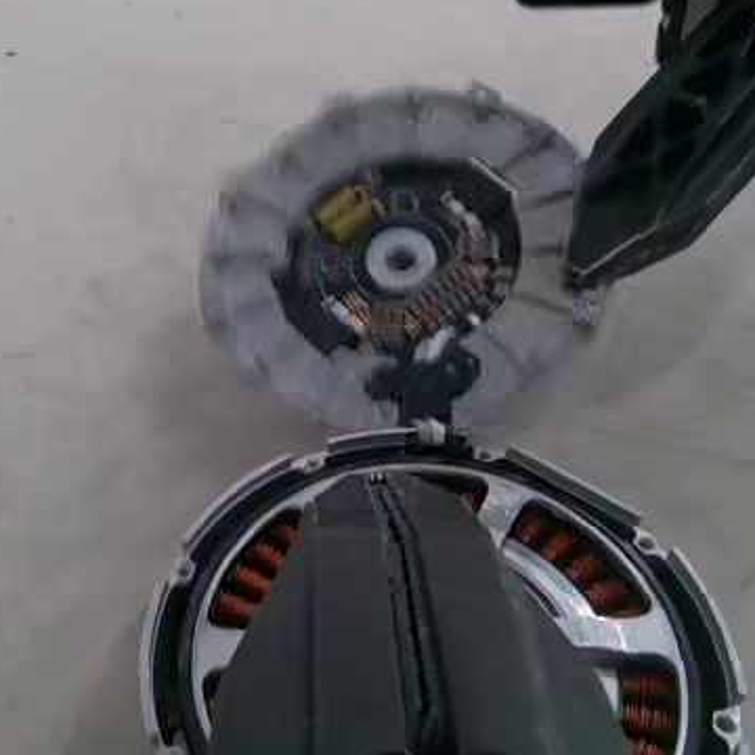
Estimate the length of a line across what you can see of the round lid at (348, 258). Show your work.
True span ≈ 7.9 cm
Edge pixels: (201, 262), (566, 254)
Span in pixels = √((566 − 201)² + (262 − 254)²) = 365 px
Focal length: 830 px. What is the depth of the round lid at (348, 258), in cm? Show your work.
Distance from the camera = focal length × true span / span in pixels = 830 × 7.9 / 365 = 18.0 cm
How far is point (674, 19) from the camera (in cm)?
20.3
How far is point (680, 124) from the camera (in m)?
0.163
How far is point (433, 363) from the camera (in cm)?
17.4
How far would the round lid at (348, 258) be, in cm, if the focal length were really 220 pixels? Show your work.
Distance from the camera = focal length × true span / span in pixels = 220 × 7.9 / 365 = 4.8 cm
